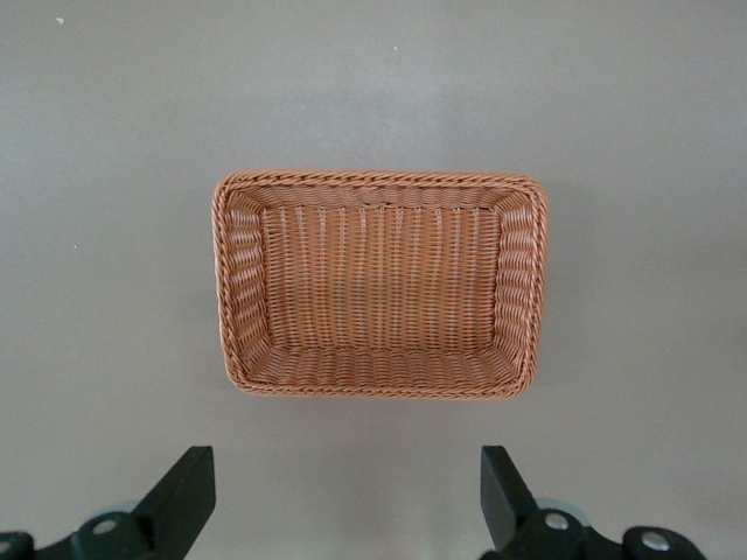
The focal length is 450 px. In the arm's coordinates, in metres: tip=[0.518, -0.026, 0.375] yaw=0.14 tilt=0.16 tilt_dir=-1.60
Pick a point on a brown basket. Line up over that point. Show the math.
Brown basket: at (369, 282)
Going straight down, the gripper lands at: (376, 260)
Gap right in the picture ~ -0.009 m
Gap up in the picture ~ -0.027 m
Picture right, in the arm's axes = (cos(yaw), sin(yaw)) = (cos(0.14), sin(0.14)) = (0.990, 0.140)
Picture up, in the arm's axes = (-sin(yaw), cos(yaw)) = (-0.140, 0.990)
Move = gap right * picture right + gap up * picture up = -0.009 * (0.990, 0.140) + (-0.027) * (-0.140, 0.990) = (-0.005, -0.028) m
Target = tip + move = (0.518, -0.026) + (-0.005, -0.028) = (0.513, -0.054) m
Length of the move = sqrt((-0.005)**2 + (-0.028)**2) = 0.028 m
Already lined up (within 0.02 m)? 0.028 >= 0.02, so no
